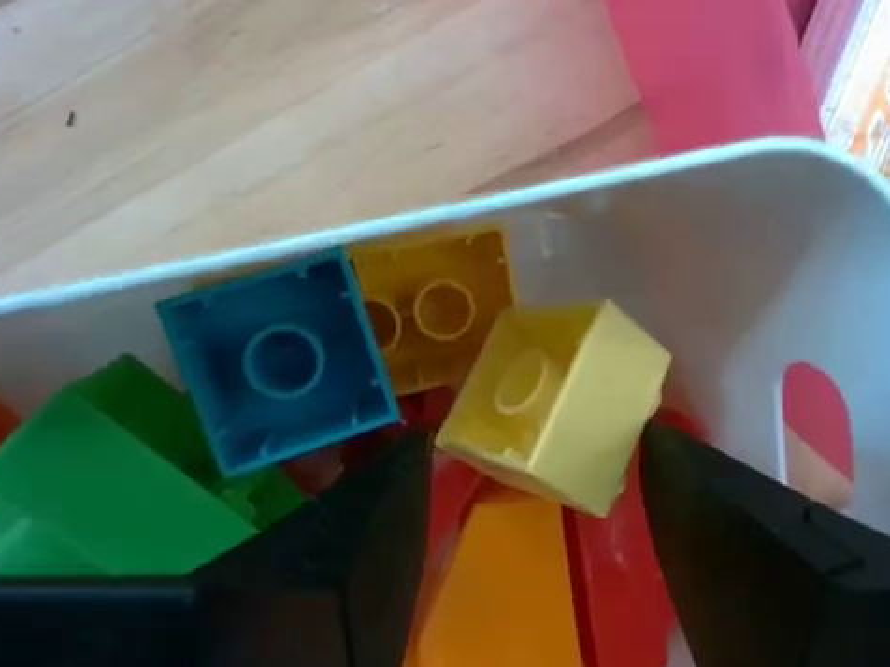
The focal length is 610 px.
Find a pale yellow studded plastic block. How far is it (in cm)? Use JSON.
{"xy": [554, 406], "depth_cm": 9.9}
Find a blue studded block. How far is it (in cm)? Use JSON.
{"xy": [279, 361], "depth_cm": 10.7}
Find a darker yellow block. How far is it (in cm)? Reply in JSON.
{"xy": [429, 303], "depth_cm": 12.9}
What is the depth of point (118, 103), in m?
0.14
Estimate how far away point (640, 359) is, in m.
0.11
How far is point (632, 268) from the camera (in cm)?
14.1
